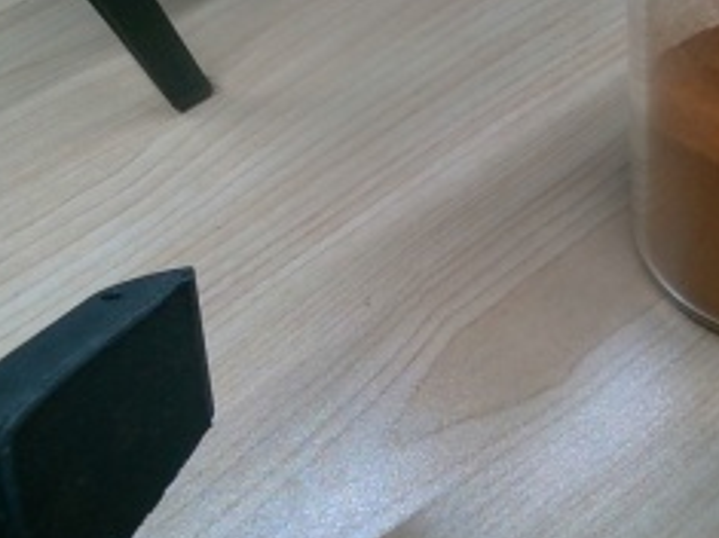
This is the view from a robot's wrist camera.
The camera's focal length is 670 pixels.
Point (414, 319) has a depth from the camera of 0.137 m.
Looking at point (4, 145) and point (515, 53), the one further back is point (4, 145).
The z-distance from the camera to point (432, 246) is 0.147 m.
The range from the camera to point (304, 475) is 0.125 m.
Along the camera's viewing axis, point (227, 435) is 0.137 m out.
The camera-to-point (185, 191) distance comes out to 0.184 m.
